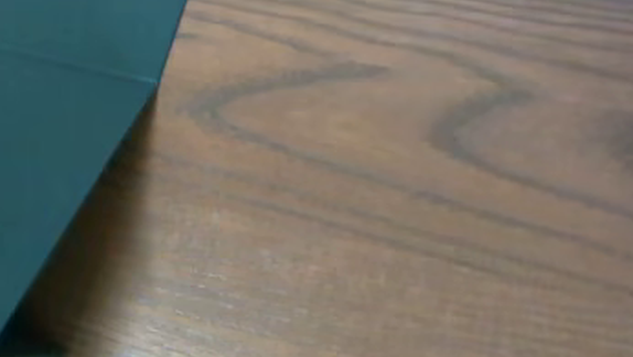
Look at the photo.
The surface at (381, 180) is how far from the surface at (500, 173)? A rough figure will do. Reply in plain English.
Answer: Going straight from the surface at (500, 173) to the surface at (381, 180) covers 6 cm.
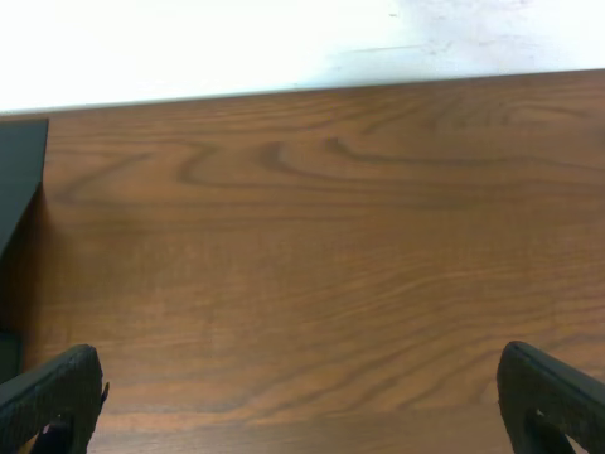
The surface at (352, 222) is how far from the surface at (272, 360)? A rough figure will do. Reply in plain English.
Answer: Going straight from the surface at (272, 360) to the surface at (352, 222) covers 16 cm.
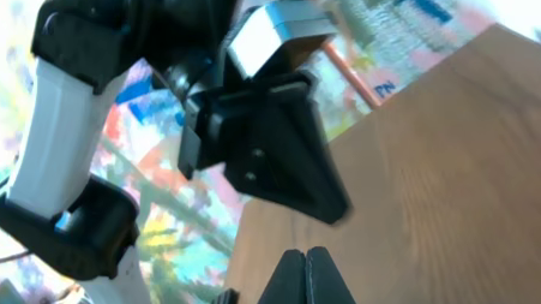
The surface at (372, 9) is how far from the surface at (367, 242)? A rough figure will do. Reply in plain English.
Answer: Going straight from the surface at (367, 242) to the surface at (372, 9) covers 73 cm.
